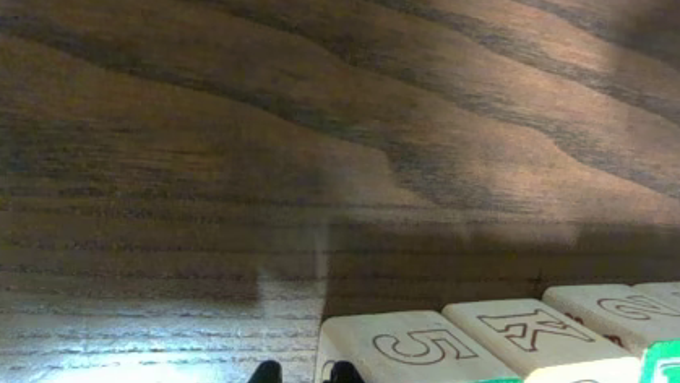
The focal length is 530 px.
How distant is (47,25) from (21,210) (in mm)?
32

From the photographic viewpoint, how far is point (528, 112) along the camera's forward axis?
12.5cm

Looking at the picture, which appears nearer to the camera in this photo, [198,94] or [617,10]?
[198,94]

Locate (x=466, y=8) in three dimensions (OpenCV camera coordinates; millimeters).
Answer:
(26, -38, 113)

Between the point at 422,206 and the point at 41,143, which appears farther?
the point at 422,206

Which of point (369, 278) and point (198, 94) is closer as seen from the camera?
point (198, 94)

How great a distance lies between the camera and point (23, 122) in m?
0.09

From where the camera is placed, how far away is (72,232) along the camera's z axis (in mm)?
92

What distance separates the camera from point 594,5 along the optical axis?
126 mm

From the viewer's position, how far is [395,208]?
11.7 cm

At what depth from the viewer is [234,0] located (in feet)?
0.31

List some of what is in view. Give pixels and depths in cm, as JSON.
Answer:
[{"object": "table", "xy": [103, 106], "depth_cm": 8.9}]

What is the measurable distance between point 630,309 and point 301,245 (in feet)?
0.27

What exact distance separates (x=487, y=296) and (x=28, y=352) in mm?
103

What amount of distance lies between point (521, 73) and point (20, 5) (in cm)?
10.1

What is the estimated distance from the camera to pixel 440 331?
115mm

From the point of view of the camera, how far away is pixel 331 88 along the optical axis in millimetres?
105

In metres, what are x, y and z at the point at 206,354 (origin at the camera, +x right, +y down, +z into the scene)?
(-0.028, 0.034, 0.107)
